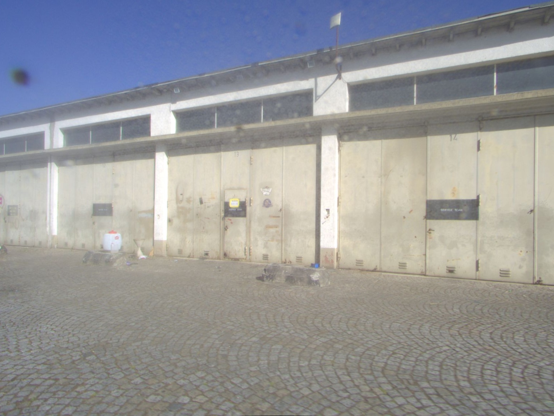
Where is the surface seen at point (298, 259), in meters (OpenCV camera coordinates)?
(0.60, 1.39, 9.59)

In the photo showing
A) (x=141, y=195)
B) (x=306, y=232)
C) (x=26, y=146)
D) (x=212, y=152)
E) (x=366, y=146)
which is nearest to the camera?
(x=366, y=146)

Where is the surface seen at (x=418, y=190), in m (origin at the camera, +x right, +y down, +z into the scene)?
(3.47, -0.41, 8.34)

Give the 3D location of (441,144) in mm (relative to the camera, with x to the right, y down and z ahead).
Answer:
(3932, -1455, 8155)

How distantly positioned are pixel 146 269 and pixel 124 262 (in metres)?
0.75

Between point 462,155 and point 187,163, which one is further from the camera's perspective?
point 187,163

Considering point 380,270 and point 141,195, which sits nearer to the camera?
point 380,270

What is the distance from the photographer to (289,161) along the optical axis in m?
9.81

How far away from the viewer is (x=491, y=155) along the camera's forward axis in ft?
25.3

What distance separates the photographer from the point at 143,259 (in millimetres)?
10965

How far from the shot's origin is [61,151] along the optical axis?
45.3 feet

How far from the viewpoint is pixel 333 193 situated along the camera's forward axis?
911 centimetres

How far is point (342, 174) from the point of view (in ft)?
30.0

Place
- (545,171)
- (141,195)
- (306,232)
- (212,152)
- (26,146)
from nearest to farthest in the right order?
(545,171) → (306,232) → (212,152) → (141,195) → (26,146)

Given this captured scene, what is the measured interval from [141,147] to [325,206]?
23.6 feet

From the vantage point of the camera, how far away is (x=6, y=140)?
16.2m

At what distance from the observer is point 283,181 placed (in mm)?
9886

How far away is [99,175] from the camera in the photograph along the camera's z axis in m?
13.3

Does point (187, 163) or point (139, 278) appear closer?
point (139, 278)

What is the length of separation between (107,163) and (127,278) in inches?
276

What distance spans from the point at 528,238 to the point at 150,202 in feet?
36.2

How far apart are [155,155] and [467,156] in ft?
31.9

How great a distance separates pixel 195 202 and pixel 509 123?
8.81m
